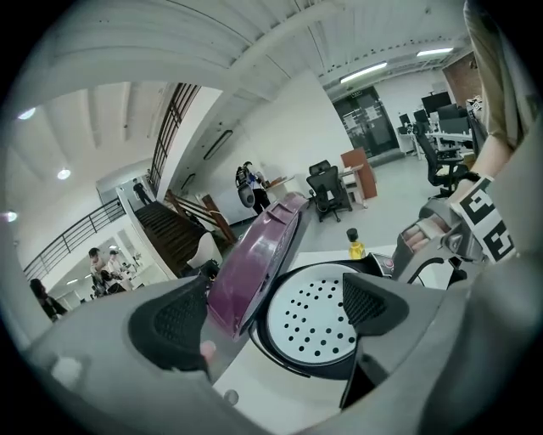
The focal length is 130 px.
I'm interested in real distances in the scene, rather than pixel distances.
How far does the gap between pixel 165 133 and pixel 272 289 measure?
4197 mm

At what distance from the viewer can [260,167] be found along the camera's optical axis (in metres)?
3.07

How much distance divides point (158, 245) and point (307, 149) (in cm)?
341.9

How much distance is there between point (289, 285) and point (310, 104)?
290.3 centimetres

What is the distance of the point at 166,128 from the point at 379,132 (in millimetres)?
5903

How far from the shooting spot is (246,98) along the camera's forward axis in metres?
2.00

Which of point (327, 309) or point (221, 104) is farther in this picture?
point (221, 104)

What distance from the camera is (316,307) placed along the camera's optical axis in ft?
0.82

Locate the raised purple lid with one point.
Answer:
[254, 260]

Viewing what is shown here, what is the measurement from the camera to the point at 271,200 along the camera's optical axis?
2.96 m

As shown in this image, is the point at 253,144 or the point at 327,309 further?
the point at 253,144

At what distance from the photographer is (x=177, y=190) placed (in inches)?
159.98

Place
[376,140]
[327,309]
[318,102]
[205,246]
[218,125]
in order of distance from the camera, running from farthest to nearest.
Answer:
[376,140] > [218,125] > [318,102] > [205,246] > [327,309]

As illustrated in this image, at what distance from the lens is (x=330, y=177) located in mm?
1873

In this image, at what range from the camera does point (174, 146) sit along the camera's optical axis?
2239 millimetres

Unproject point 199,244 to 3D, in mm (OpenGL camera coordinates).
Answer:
(-742, -310, -1165)

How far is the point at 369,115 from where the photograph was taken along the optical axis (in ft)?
8.76

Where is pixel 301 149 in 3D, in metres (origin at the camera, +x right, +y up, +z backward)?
(0.590, 1.352, -2.479)
